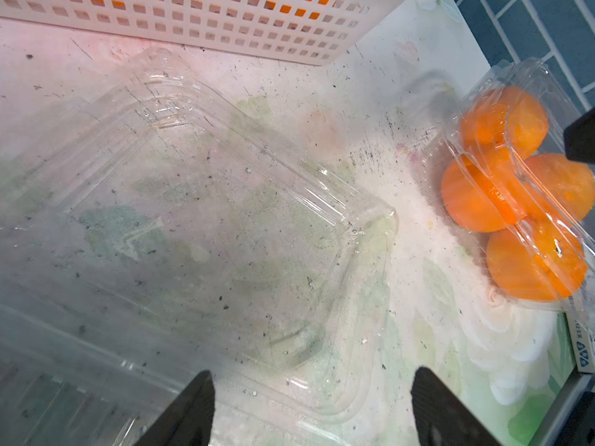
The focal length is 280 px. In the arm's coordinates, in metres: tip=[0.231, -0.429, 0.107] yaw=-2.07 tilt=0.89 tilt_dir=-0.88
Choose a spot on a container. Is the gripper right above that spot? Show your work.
Container: pixel (152, 249)
Where the gripper would land: (251, 347)
Error right in the picture: about -0.063 m
Error up in the picture: about 0.053 m
Picture right, in the arm's axes = (cos(yaw), sin(yaw)) = (cos(-2.07), sin(-2.07)) = (-0.479, -0.878)
Picture up, in the arm's axes = (-sin(yaw), cos(yaw)) = (0.878, -0.479)
Move = error right * picture right + error up * picture up = -0.063 * (-0.479, -0.878) + 0.053 * (0.878, -0.479) = (0.077, 0.030) m
New position = tip + move = (0.231, -0.429) + (0.077, 0.030) = (0.308, -0.399) m
Distance to move = sqrt(0.077^2 + 0.030^2) = 0.083 m
Lined up (within 0.02 m)? 0.083 >= 0.02, so no
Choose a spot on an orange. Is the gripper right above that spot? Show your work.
Orange: pixel (541, 275)
Where the gripper would land: (251, 347)
Error right in the picture: about 0.227 m
Error up in the picture: about 0.047 m
Picture right, in the arm's axes = (cos(yaw), sin(yaw)) = (cos(-2.07), sin(-2.07)) = (-0.479, -0.878)
Picture up, in the arm's axes = (-sin(yaw), cos(yaw)) = (0.878, -0.479)
Move = error right * picture right + error up * picture up = 0.227 * (-0.479, -0.878) + 0.047 * (0.878, -0.479) = (-0.067, -0.222) m
New position = tip + move = (0.231, -0.429) + (-0.067, -0.222) = (0.164, -0.651) m
Distance to move = sqrt((-0.067)^2 + (-0.222)^2) = 0.232 m
Lined up (within 0.02 m)? 0.232 >= 0.02, so no
